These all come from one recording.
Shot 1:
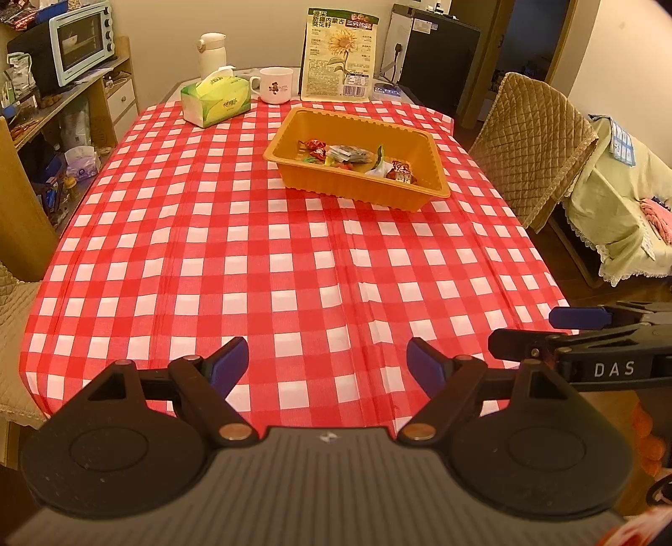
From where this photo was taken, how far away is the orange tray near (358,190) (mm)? around 457 millimeters
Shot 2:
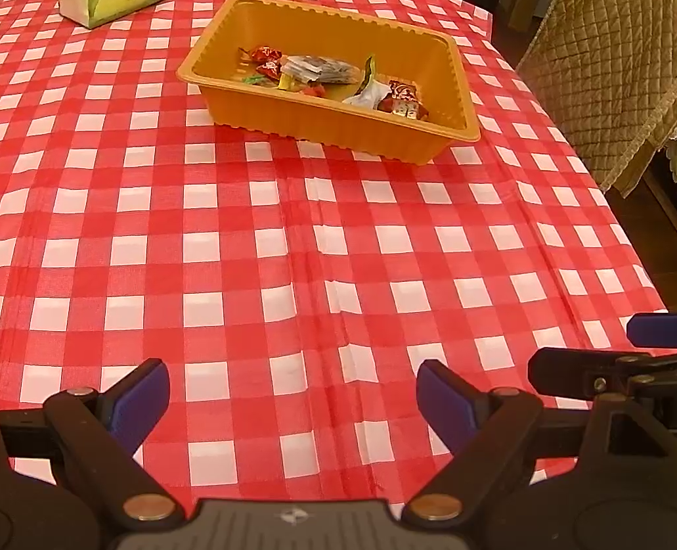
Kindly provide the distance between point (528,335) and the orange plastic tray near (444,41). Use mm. around 354 millimeters
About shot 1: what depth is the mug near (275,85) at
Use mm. around 652 millimeters
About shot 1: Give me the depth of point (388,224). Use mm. around 455 millimeters
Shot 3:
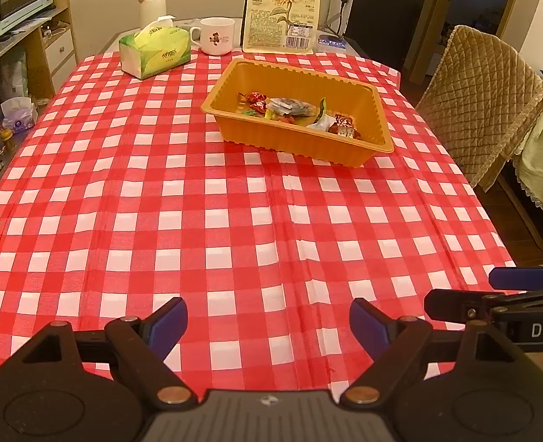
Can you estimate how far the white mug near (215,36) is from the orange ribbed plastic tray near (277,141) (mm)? around 396 millimeters
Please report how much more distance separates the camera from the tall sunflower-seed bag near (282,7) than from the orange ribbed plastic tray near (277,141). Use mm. around 226 millimeters
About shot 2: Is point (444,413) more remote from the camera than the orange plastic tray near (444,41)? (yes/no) no
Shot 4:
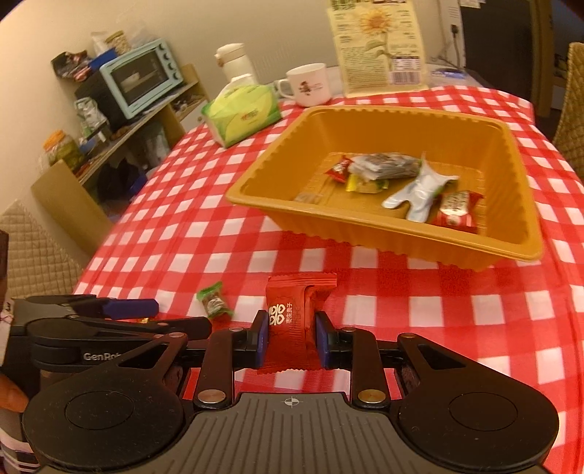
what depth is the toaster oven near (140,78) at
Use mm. around 935 millimeters
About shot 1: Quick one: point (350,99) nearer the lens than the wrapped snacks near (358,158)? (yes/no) no
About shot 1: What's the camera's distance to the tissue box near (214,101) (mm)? around 564 millimeters
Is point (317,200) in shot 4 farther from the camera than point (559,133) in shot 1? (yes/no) no
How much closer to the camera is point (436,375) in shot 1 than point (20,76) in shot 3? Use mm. 794 millimeters
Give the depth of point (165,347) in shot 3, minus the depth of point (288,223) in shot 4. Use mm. -159 millimeters
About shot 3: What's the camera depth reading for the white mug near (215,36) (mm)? around 652 millimeters
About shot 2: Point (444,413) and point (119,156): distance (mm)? around 388 millimeters
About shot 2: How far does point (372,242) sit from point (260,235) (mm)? around 91 millimeters
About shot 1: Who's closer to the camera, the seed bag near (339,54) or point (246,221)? point (246,221)
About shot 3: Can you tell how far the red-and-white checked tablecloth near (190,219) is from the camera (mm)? around 377 millimeters
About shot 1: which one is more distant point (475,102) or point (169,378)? point (475,102)
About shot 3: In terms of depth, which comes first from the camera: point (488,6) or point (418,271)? point (418,271)
